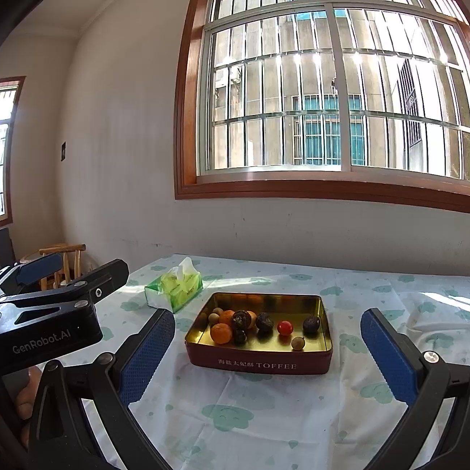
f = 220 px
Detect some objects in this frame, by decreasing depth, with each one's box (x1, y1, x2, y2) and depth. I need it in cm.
- green tissue pack: [145, 257, 203, 313]; 47.9 cm
- small tan round fruit: [208, 313, 219, 326]; 43.0 cm
- orange fruit: [219, 310, 234, 326]; 41.4 cm
- dark brown round fruit: [256, 313, 274, 333]; 40.6 cm
- dark brown round fruit: [303, 316, 320, 335]; 40.6 cm
- red tomato: [277, 321, 293, 336]; 39.8 cm
- dark brown round fruit: [232, 310, 252, 330]; 39.0 cm
- dark brown round fruit: [233, 328, 247, 345]; 38.3 cm
- orange fruit: [210, 323, 232, 344]; 37.2 cm
- small tan round fruit: [291, 337, 305, 351]; 35.3 cm

